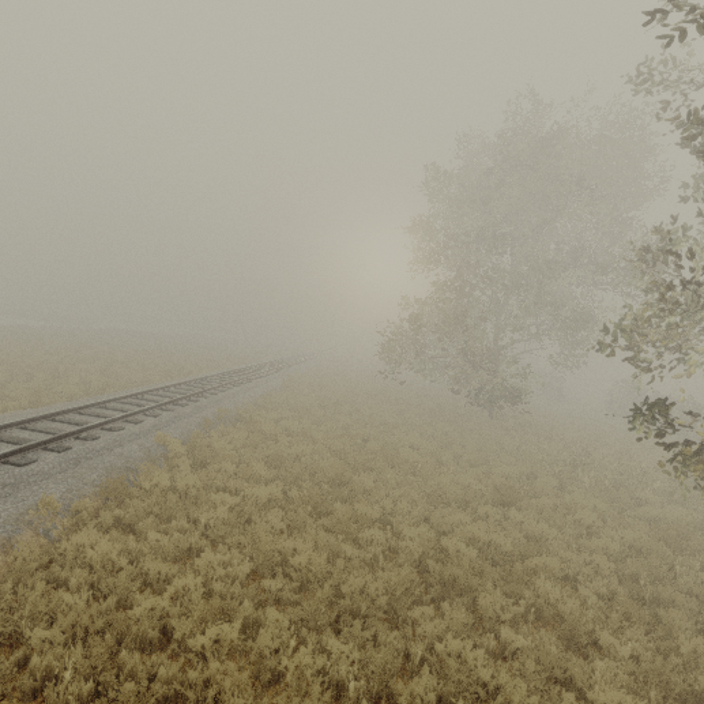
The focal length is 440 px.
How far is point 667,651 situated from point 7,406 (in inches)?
670

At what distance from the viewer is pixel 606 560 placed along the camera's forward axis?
900 centimetres

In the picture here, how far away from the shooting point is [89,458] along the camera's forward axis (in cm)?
986

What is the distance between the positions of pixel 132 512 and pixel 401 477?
24.1 feet

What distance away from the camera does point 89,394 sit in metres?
17.3

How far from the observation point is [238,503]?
9768 millimetres

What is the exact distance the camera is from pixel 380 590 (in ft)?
21.6

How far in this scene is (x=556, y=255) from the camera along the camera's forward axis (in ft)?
70.9

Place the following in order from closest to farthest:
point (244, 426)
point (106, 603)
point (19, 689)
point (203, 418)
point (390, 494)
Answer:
point (19, 689)
point (106, 603)
point (390, 494)
point (203, 418)
point (244, 426)

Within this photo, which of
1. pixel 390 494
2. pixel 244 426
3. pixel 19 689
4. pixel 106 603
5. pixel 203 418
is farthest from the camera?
pixel 244 426

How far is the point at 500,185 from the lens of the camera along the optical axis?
20.7 meters

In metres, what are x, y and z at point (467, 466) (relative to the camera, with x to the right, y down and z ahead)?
(3.79, 3.79, 14.88)

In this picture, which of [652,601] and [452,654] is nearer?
[452,654]

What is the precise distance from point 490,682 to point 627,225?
82.1ft

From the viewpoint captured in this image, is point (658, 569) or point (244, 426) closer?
point (658, 569)

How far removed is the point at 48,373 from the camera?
61.7ft

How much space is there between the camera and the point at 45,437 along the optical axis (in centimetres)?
972

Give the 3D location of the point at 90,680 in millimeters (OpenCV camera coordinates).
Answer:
(-2710, 3390, 4432)

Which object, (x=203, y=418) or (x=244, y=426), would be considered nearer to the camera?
(x=203, y=418)

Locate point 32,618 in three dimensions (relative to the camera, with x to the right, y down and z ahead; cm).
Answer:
(-395, 329, 522)

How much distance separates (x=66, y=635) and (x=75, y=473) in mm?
4897
